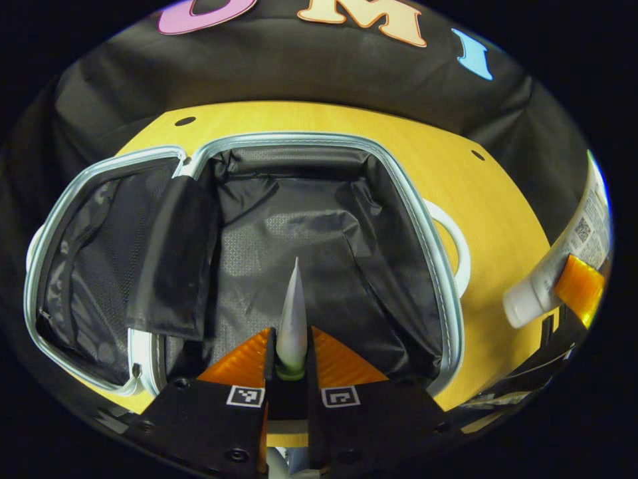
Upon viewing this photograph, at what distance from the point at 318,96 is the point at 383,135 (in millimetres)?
228

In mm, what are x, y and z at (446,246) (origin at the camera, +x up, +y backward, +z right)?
(-10, -265, 182)

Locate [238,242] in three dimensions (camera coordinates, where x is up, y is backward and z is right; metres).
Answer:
(-0.003, -0.209, -0.083)

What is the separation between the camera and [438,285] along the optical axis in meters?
0.154

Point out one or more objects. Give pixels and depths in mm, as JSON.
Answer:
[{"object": "suitcase", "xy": [294, 219], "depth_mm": 230}, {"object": "slim silver tube", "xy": [294, 306], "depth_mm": 123}]

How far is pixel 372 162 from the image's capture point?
0.808 feet

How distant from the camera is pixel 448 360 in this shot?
12.0 centimetres

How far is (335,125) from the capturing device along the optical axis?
408mm

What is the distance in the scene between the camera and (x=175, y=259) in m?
0.139

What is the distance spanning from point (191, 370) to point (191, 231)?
0.459 ft

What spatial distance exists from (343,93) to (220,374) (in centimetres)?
65.7

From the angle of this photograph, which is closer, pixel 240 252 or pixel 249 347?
pixel 249 347

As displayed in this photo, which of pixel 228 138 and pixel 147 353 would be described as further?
pixel 228 138

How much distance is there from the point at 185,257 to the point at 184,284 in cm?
2.6

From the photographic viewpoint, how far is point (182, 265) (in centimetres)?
14.4

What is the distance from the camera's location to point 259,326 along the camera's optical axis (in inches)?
6.67

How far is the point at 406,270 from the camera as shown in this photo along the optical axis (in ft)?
0.617

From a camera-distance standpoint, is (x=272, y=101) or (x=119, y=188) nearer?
(x=119, y=188)
